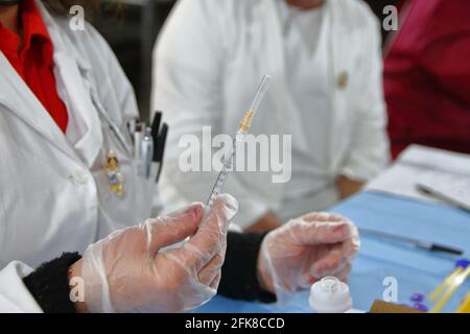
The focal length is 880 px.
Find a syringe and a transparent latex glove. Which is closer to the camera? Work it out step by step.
Syringe: at (238, 139), depth ≈ 89.2 cm
Transparent latex glove: at (158, 269), depth ≈ 76.2 cm
Compare the depths: 76.2 < 89.2
Answer: transparent latex glove
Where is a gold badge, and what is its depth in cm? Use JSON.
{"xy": [114, 173], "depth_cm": 94.6}
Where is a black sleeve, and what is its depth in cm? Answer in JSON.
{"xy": [242, 268], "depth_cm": 99.7}
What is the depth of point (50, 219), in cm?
88.4
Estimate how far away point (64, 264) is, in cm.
79.1
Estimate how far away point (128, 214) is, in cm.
93.1
